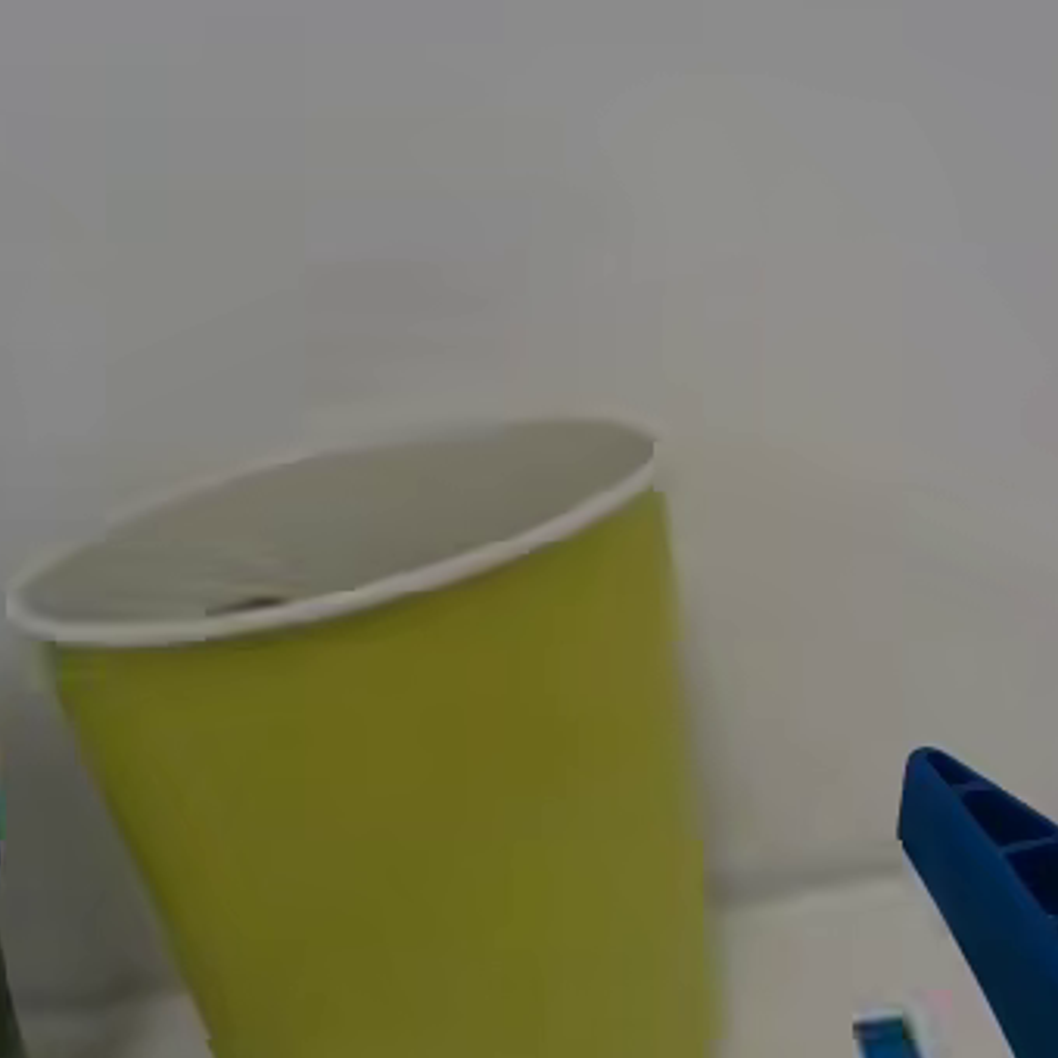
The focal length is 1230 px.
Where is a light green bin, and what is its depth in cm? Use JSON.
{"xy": [424, 882], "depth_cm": 31.1}
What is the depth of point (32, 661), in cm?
52.0
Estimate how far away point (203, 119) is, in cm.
45.9
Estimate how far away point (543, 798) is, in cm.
31.6
